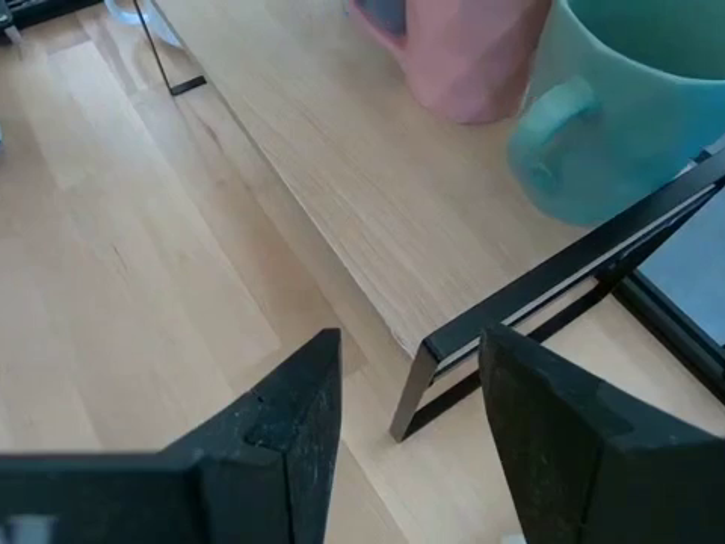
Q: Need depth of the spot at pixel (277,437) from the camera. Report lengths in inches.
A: It's about 2.4in away.
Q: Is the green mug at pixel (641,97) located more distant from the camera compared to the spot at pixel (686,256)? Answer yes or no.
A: No.
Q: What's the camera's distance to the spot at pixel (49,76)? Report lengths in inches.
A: Around 19.9in.
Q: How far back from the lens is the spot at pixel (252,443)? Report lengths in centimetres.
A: It's about 6.0cm away.
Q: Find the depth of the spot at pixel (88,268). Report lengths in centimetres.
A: Its depth is about 39.9cm.
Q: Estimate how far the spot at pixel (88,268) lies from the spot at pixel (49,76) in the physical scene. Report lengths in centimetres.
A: Somewhere around 24.9cm.
